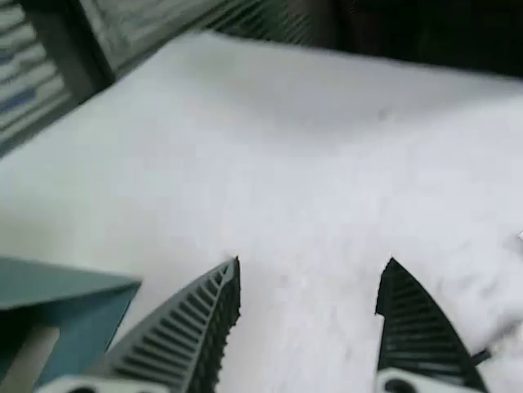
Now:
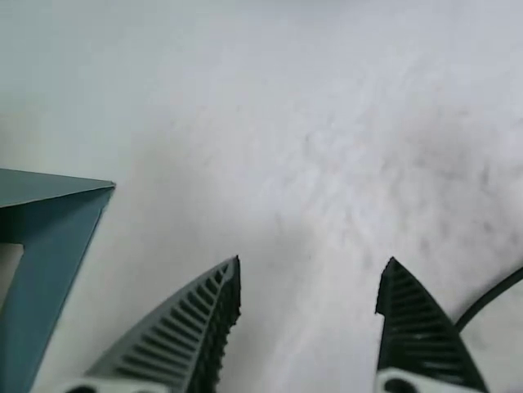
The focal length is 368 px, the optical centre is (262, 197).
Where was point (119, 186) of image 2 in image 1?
[145, 281]
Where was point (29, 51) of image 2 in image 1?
[77, 169]
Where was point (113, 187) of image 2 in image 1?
[140, 282]
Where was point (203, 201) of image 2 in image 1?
hidden
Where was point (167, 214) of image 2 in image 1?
hidden
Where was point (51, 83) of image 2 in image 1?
[95, 195]
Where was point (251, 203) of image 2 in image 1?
[252, 298]
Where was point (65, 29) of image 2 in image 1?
[109, 154]
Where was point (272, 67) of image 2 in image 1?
[271, 191]
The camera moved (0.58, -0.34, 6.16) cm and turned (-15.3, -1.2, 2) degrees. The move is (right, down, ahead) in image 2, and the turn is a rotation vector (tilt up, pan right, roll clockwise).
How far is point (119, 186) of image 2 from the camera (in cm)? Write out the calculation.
Match in image 1: (145, 281)
Lens distortion: small
Without the rotation = (145, 281) rotated by (15.3, 1.2, -2) degrees = (158, 185)
Disparity in x = 158 - 119 = 39 px
Pixels from centre = 158 - 262 = -104 px
Depth = (focal length * move right - pixels from centre * move ahead) / disparity = (368 * 0.58 - (-104) * 6.16) / 39 = (213.44 - (-640.64)) / 39 = 854.08 / 39 = 21.9 cm
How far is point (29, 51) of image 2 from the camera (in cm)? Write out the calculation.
Match in image 1: (77, 169)
Lens distortion: small
Without the rotation = (77, 169) rotated by (15.3, 1.2, -2) degrees = (74, 73)
Disparity in x = 74 - 29 = 45 px
Pixels from centre = 74 - 262 = -188 px
Depth = (focal length * move right - pixels from centre * move ahead) / disparity = (368 * 0.58 - (-188) * 6.16) / 45 = (213.44 - (-1158.08)) / 45 = 1371.52 / 45 = 30.5 cm
